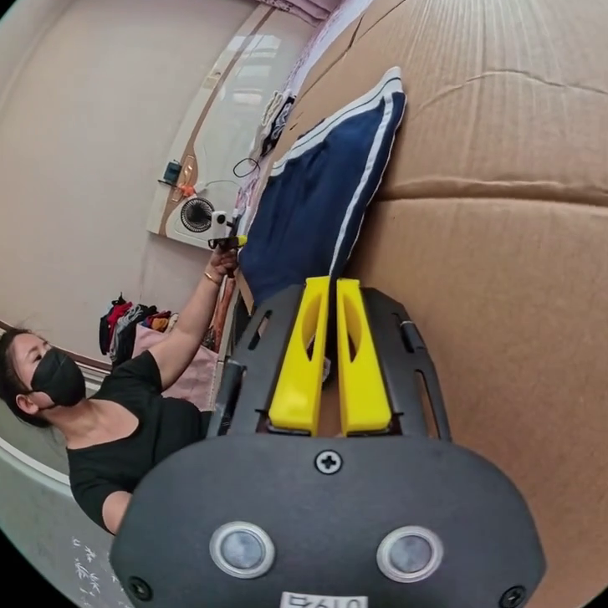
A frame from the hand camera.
### Can you tell how far point x=304, y=94 is from the camera? Roughly is fine.
0.72 m

### Hey, which is nearer the camera, point x=179, y=203 or point x=520, y=181?
point x=520, y=181

### Next, the distance between point x=154, y=193 and point x=520, y=181. Roughly is fine.
2.01 m

### Estimate the distance between the camera and point x=527, y=387. Roughly is fine.
0.07 m

### In this picture, how far from the camera is point x=154, y=193? Roughly is fine.
1.46 m

